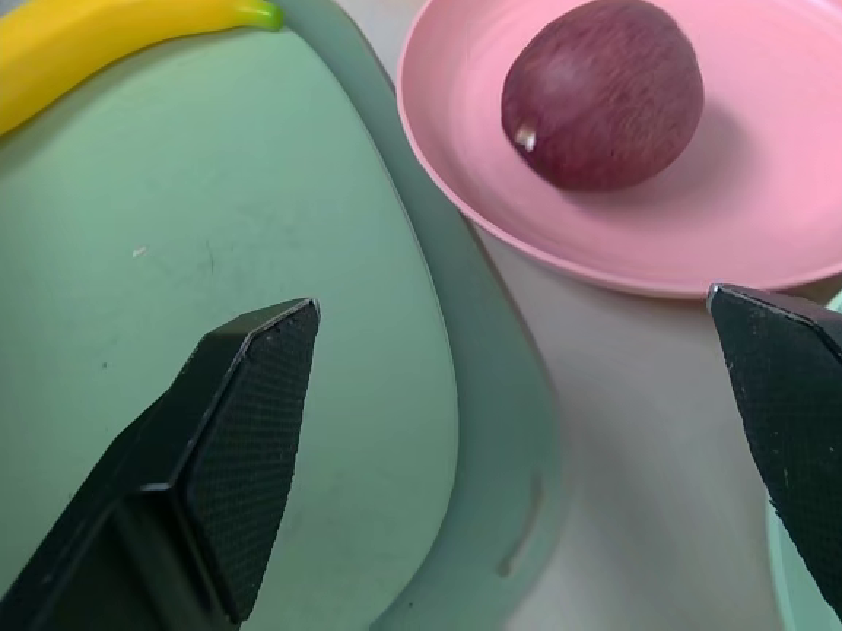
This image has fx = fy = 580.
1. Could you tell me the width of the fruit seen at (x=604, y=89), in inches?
2.4 inches
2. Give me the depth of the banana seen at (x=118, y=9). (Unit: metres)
0.247 metres
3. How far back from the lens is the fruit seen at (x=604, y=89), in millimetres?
165 millimetres
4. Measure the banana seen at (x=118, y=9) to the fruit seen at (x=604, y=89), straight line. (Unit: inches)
8.5 inches
